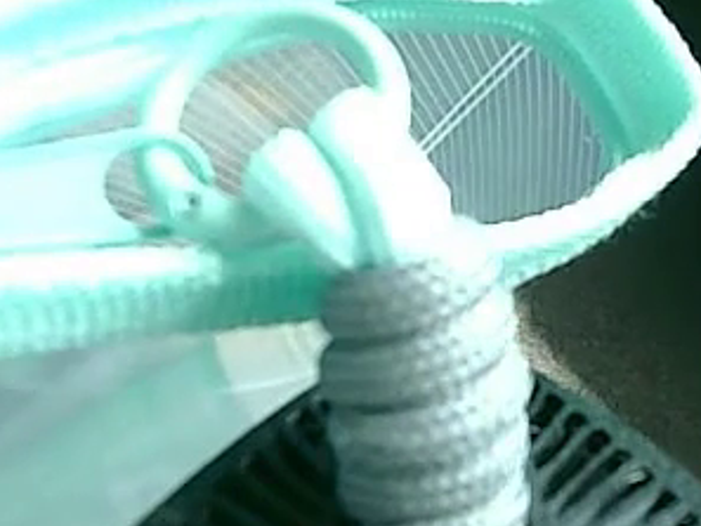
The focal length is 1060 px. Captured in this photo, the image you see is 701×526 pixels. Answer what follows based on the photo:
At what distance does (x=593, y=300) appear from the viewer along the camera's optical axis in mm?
347

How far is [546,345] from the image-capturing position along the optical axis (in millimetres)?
338

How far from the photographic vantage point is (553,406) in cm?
11.2

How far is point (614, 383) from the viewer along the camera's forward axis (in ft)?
1.117

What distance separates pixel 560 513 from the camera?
96 millimetres

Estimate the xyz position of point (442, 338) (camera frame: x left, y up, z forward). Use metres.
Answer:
(-0.008, -0.006, 0.088)

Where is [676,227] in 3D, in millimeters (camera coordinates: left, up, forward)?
(-114, 12, 363)

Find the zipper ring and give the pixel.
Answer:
(258, 97)

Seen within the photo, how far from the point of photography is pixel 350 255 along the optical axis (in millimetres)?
88

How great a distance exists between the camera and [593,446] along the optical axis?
0.348 ft

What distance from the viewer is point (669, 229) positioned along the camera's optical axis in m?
0.361

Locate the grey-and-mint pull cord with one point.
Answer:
(423, 413)
